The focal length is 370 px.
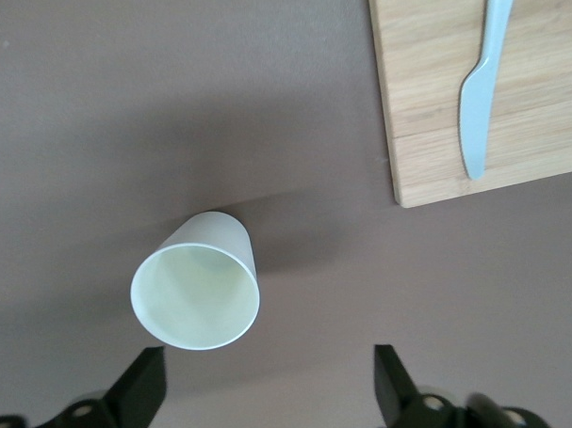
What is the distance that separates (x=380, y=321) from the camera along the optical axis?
0.324 metres

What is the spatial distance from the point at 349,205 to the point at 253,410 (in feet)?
0.748

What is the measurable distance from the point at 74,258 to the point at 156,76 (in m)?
0.159

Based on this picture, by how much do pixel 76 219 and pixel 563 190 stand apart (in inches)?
15.13

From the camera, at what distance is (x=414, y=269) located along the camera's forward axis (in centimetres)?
30.7

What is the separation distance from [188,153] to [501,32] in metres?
0.225

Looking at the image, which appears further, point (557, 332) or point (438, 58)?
point (557, 332)

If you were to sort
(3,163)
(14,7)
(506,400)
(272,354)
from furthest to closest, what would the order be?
(506,400)
(272,354)
(3,163)
(14,7)

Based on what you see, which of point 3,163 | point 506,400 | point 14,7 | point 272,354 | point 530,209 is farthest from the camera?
point 506,400

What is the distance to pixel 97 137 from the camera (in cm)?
26.1

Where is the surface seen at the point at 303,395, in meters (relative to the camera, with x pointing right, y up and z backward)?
(0.018, -0.177, -0.351)

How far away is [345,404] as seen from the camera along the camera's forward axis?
0.357 meters

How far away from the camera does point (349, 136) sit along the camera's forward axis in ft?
0.876

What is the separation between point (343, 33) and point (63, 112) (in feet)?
0.653

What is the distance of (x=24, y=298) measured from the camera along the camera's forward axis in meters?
0.303

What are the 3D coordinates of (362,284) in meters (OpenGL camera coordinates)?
(0.065, -0.061, -0.310)

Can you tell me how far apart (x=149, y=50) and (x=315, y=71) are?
11.1cm

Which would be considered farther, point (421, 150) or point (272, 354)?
point (272, 354)

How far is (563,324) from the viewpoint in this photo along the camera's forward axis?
33.3 cm

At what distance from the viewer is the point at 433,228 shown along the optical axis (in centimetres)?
29.4

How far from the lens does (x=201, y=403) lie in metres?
0.350

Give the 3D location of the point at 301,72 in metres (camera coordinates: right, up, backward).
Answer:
(0.010, 0.097, -0.251)
